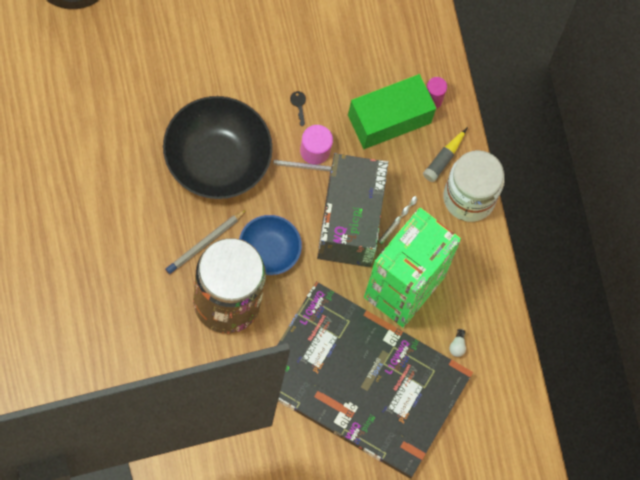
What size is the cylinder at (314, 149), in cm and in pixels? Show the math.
Actual size ≈ 5.3 cm
Opposite edges: (312, 163), (320, 125)
Size in the image = √((320 - 312)² + (163 - 125)²) = 39 px
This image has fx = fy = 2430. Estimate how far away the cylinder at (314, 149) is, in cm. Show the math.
Distance from the camera = focal length × actual size / size in the image = 2430 × 5.3 / 39 = 330.2 cm
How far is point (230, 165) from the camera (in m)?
3.162
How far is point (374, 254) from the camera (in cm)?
314.3
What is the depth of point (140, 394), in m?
2.591
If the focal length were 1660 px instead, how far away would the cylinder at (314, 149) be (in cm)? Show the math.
Distance from the camera = focal length × actual size / size in the image = 1660 × 5.3 / 39 = 225.6 cm
